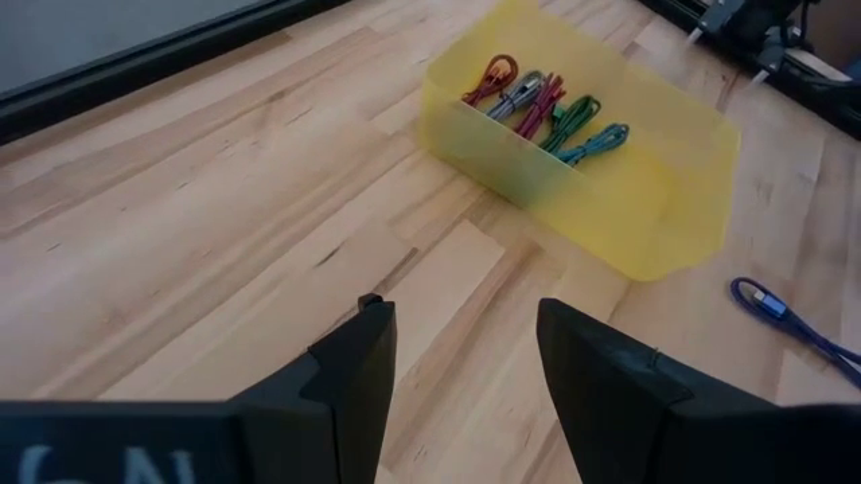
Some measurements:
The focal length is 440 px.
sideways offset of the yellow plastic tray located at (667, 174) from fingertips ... 22.6 centimeters to the right.
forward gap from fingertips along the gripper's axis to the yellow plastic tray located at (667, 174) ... 34.2 centimeters.
